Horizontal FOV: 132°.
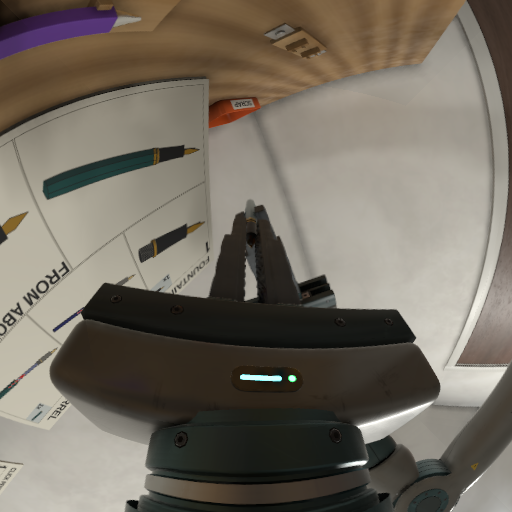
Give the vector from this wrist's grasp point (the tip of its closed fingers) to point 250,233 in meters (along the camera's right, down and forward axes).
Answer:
(0.000, 0.005, -0.019)

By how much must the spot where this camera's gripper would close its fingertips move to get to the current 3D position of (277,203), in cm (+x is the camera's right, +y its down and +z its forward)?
(7.4, -14.4, 49.0)

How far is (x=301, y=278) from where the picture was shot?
32.58 inches

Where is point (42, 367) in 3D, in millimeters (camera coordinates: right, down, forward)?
(-235, 123, 140)

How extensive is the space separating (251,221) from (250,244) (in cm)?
4.0

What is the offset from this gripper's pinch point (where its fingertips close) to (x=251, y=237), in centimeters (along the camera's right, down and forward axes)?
(0.1, 0.9, -2.2)

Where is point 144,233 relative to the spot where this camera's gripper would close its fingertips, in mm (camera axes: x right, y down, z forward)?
(-123, -1, 25)

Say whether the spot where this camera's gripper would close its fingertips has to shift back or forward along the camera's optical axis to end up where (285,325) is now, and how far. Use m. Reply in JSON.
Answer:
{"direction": "back", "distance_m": 0.135}

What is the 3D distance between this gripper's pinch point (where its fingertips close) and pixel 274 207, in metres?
0.498

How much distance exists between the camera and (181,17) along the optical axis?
74 mm

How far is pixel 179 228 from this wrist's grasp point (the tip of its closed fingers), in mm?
126

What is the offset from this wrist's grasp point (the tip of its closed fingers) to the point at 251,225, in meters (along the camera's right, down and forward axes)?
(0.001, -0.003, -0.006)

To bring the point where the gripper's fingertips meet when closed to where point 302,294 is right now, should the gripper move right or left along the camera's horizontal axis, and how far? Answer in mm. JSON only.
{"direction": "right", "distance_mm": 67}

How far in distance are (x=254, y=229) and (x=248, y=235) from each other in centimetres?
1.1

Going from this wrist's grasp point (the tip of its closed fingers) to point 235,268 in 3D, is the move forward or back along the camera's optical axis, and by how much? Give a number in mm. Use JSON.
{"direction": "back", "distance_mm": 88}

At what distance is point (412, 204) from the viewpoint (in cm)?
50.7

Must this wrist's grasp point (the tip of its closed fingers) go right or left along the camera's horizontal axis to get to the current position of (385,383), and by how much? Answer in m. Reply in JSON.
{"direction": "right", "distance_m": 0.044}

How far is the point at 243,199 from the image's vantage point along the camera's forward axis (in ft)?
1.877

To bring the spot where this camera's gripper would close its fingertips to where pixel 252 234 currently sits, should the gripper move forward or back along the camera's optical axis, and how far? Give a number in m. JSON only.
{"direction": "back", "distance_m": 0.019}
